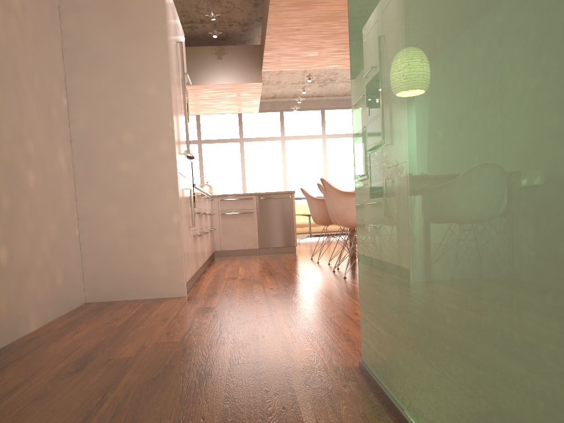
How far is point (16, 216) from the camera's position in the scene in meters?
2.53

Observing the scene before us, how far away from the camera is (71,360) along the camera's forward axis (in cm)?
196

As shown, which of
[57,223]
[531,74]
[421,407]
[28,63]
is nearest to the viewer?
[531,74]

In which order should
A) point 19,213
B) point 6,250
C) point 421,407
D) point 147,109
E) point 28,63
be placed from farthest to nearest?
1. point 147,109
2. point 28,63
3. point 19,213
4. point 6,250
5. point 421,407

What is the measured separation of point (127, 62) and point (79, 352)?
217 cm

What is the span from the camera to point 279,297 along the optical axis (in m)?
3.26

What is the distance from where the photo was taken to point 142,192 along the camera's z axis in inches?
138

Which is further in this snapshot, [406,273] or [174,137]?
[174,137]

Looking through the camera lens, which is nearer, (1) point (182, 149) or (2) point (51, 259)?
(2) point (51, 259)

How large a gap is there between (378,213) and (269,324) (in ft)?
4.01

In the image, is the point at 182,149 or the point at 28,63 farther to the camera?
the point at 182,149

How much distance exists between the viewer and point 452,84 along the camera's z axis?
0.89m

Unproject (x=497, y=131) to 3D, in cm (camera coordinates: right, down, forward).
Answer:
(32, -12, 74)

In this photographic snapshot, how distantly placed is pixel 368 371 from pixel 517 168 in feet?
3.44

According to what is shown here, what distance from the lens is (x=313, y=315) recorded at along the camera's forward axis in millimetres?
2612

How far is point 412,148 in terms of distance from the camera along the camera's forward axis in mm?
1105

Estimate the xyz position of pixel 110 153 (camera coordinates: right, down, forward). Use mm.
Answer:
(-1206, -403, 3480)

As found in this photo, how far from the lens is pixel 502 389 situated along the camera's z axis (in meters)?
0.73

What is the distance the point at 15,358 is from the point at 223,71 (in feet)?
20.8

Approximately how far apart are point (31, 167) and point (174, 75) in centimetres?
136

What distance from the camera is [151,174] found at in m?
3.50

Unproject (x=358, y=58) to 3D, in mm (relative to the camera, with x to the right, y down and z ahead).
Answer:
(238, -472, 1567)

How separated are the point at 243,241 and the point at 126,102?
377cm
